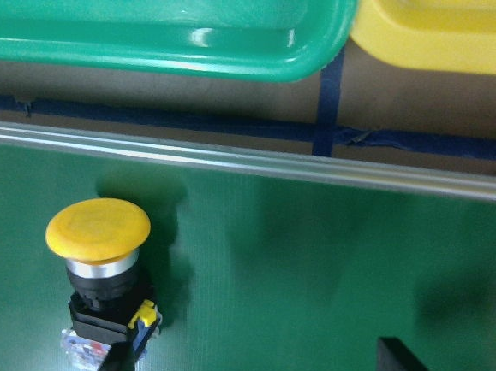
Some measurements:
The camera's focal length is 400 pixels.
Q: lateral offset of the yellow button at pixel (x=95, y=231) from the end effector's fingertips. left by 6.2 centimetres
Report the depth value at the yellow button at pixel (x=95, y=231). 15.7 centimetres
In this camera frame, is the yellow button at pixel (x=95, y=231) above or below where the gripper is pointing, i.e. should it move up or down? up
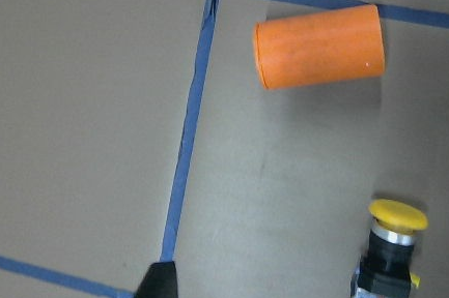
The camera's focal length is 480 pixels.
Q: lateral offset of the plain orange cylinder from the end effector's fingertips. right by 1.9 centimetres
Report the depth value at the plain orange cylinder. 29.4 centimetres
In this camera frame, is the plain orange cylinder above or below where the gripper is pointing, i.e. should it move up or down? up
